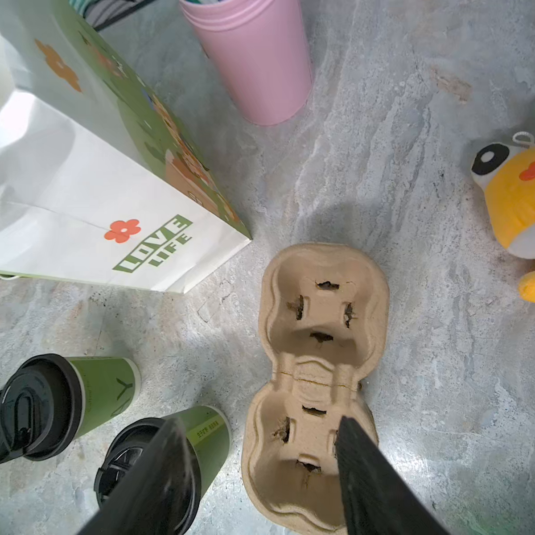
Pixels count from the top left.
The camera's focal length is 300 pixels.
Told to pick the object farther right in the photo, which should the robot choose: the top brown pulp cup carrier or the round black plastic sip lid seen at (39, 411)? Answer: the top brown pulp cup carrier
If I stand where the camera is, which way do I move my hand to go from the top brown pulp cup carrier to the round black plastic sip lid, right or left? Answer: left
Going from the bottom of the image toward the top, which do you get to later: the top brown pulp cup carrier or the round black plastic sip lid? Answer: the top brown pulp cup carrier
